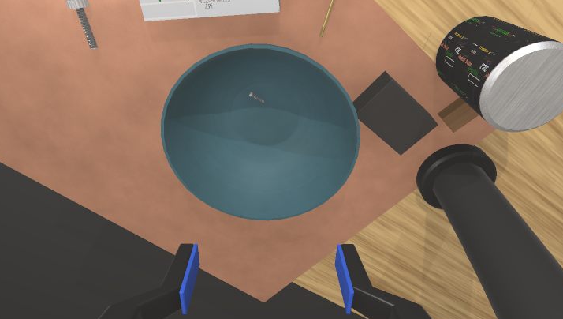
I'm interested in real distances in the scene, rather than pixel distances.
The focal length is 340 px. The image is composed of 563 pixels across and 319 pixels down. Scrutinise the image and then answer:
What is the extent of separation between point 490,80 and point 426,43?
11.1cm

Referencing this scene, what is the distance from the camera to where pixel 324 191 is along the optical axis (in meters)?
0.381

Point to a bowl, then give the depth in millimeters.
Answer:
(257, 137), 416 millimeters

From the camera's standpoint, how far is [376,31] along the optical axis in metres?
0.352

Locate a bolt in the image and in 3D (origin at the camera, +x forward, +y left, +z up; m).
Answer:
[255,96], at (0.385, 0.029, 0.070)

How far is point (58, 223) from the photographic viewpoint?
1.368 metres

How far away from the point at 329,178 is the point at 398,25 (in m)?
0.172

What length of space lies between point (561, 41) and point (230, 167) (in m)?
0.377

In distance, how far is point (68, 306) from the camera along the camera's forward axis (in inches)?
65.48

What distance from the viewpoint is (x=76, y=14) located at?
351 millimetres

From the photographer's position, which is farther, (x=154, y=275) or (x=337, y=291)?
(x=154, y=275)

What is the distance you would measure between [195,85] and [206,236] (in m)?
0.254

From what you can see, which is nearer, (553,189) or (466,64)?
(466,64)

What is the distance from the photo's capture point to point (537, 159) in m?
0.429

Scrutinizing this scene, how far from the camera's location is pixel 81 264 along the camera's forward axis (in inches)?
58.78

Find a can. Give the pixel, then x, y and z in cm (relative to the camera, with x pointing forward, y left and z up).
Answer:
(508, 73), at (26.0, -17.1, 6.5)

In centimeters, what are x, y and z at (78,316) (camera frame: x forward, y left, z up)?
(170.3, 101.8, -78.6)

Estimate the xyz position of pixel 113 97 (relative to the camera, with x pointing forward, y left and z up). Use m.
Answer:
(0.398, 0.195, 0.072)

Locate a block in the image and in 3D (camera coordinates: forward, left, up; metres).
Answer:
(393,114), at (0.366, -0.119, 0.048)

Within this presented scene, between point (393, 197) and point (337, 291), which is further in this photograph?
point (337, 291)

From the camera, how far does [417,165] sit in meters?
0.436
